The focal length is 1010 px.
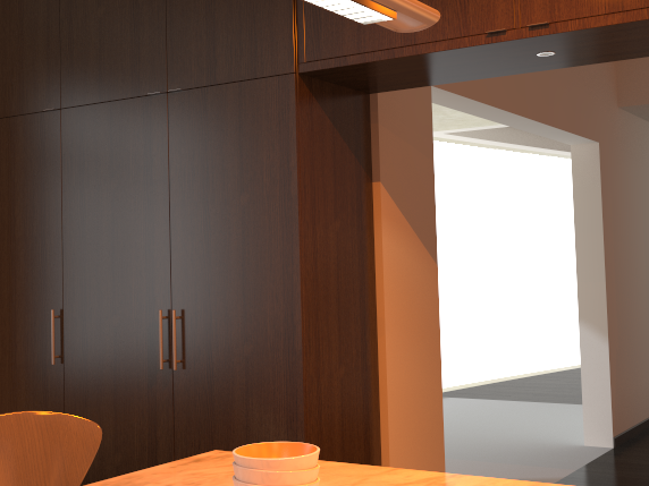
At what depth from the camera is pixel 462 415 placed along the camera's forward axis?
9.37 meters

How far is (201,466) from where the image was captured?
226cm

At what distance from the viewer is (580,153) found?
7754 millimetres

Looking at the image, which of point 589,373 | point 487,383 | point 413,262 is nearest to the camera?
point 413,262

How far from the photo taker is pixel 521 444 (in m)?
7.80

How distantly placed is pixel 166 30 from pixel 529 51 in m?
1.56

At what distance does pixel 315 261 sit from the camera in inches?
160

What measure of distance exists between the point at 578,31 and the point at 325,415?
69.3 inches

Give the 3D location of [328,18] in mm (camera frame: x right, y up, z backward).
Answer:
(15, 880, -3930)

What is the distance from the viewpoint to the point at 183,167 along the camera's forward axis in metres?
4.25

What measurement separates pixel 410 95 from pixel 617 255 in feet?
12.3

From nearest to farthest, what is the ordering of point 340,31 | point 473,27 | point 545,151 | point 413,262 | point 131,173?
point 473,27
point 340,31
point 131,173
point 413,262
point 545,151

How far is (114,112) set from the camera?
4453 mm

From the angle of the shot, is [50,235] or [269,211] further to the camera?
[50,235]

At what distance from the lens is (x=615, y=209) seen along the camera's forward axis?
26.3 feet

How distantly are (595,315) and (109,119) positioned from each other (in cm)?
452

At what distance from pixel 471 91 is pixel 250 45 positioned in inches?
70.5

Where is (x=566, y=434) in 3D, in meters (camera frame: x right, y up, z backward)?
(1.91, -1.52, -8.25)

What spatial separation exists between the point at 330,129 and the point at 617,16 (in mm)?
1281

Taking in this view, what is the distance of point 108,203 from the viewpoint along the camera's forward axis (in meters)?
4.46

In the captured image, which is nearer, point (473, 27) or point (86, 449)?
point (86, 449)

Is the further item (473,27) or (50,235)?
(50,235)

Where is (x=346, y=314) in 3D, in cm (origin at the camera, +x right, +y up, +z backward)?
(9, -30, -427)
